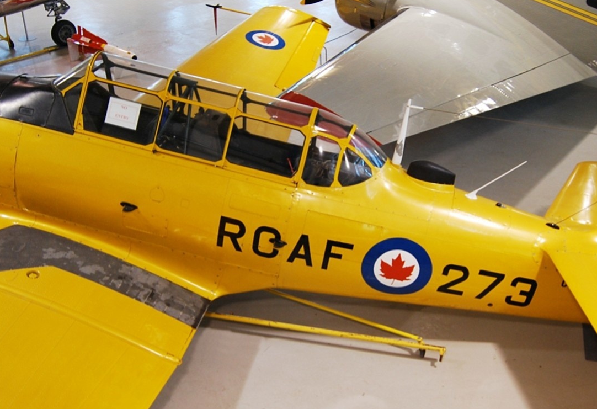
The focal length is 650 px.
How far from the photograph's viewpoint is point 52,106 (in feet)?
15.5

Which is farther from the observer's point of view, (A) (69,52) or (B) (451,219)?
(A) (69,52)

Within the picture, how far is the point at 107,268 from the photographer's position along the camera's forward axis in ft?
15.0

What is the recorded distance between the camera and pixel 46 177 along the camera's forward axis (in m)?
4.63

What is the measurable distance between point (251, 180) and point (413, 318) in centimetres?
178

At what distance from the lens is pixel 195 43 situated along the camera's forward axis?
32.7ft

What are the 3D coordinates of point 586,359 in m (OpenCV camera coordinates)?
(2.22, 1.19, 4.82)

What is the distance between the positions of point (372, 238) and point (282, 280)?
0.76 meters

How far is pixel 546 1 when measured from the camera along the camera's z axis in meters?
8.46

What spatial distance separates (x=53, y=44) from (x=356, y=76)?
5.61 meters

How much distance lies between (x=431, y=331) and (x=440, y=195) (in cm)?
115

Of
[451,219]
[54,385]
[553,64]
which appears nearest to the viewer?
[54,385]

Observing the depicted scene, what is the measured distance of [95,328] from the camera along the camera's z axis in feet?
13.5

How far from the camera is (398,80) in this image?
6750 mm

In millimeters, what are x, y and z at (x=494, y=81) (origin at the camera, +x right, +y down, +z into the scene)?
(2229, -1394, 7269)

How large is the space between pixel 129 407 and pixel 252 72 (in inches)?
170

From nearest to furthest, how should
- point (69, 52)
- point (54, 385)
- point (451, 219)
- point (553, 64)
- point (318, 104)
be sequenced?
point (54, 385) < point (451, 219) < point (318, 104) < point (553, 64) < point (69, 52)

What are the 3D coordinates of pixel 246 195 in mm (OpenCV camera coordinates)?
(-360, -59, 4517)

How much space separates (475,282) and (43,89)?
3.39 meters

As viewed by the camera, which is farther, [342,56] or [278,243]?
[342,56]

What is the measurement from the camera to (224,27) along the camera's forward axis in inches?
422

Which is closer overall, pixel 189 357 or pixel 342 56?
pixel 189 357

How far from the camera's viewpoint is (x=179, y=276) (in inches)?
186
